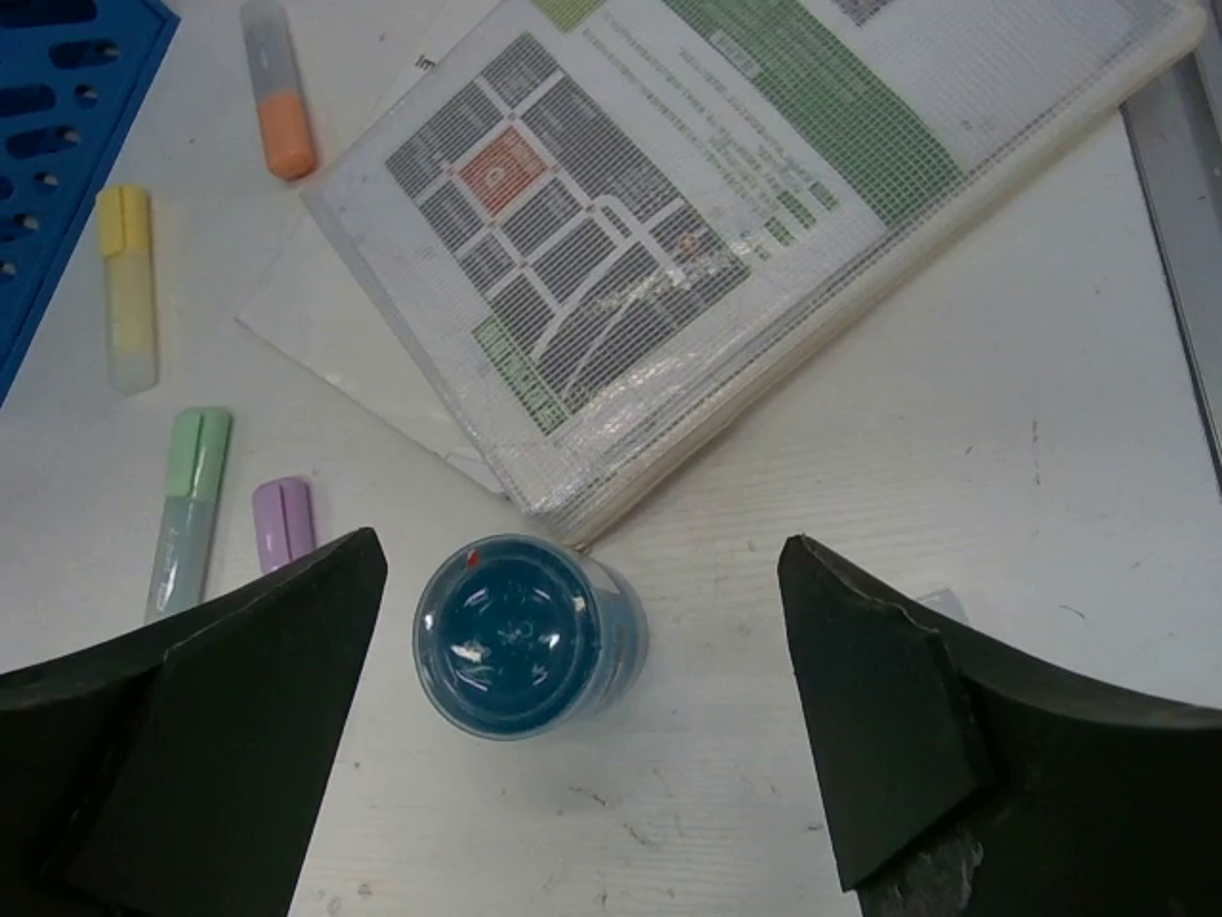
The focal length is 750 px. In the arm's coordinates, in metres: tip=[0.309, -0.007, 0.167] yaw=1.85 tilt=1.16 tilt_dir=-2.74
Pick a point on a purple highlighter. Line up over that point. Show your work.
Purple highlighter: at (281, 501)
Spot straight below the gripper: (695, 610)
Error right in the image ≈ -0.180 m
Error up in the image ≈ 0.047 m
Image right, in the arm's axes = (cos(yaw), sin(yaw)) = (cos(1.85), sin(1.85)) = (-0.276, 0.961)
Image up, in the arm's axes = (-sin(yaw), cos(yaw)) = (-0.961, -0.276)
Move = error right × image right + error up × image up = -0.180 × (-0.276, 0.961) + 0.047 × (-0.961, -0.276) = (0.005, -0.186) m
Target = tip + move = (0.309, -0.007) + (0.005, -0.186) = (0.314, -0.193) m
Length of the move = √(0.005² + (-0.186)²) = 0.186 m
Lined up before the move (within 0.02 m)? 0.186 ≥ 0.02, so no
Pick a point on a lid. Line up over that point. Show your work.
Lid: at (506, 640)
Spot straight below the gripper: (695, 610)
Error right in the image ≈ -0.047 m
Error up in the image ≈ -0.015 m
Image right, in the arm's axes = (cos(yaw), sin(yaw)) = (cos(1.85), sin(1.85)) = (-0.276, 0.961)
Image up, in the arm's axes = (-sin(yaw), cos(yaw)) = (-0.961, -0.276)
Move = error right × image right + error up × image up = -0.047 × (-0.276, 0.961) + (-0.015) × (-0.961, -0.276) = (0.027, -0.041) m
Target = tip + move = (0.309, -0.007) + (0.027, -0.041) = (0.336, -0.048) m
Length of the move = √(0.027² + (-0.041)²) = 0.049 m
Lined up before the move (within 0.02 m)? 0.049 ≥ 0.02, so no
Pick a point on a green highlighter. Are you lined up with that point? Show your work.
Green highlighter: at (201, 428)
Spot straight below the gripper: (695, 610)
Error right in the image ≈ -0.230 m
Error up in the image ≈ 0.085 m
Image right, in the arm's axes = (cos(yaw), sin(yaw)) = (cos(1.85), sin(1.85)) = (-0.276, 0.961)
Image up, in the arm's axes = (-sin(yaw), cos(yaw)) = (-0.961, -0.276)
Move = error right × image right + error up × image up = -0.230 × (-0.276, 0.961) + 0.085 × (-0.961, -0.276) = (-0.018, -0.244) m
Target = tip + move = (0.309, -0.007) + (-0.018, -0.244) = (0.291, -0.251) m
Length of the move = √((-0.018)² + (-0.244)²) = 0.245 m
Lined up (within 0.02 m)? 0.245 ≥ 0.02, so no
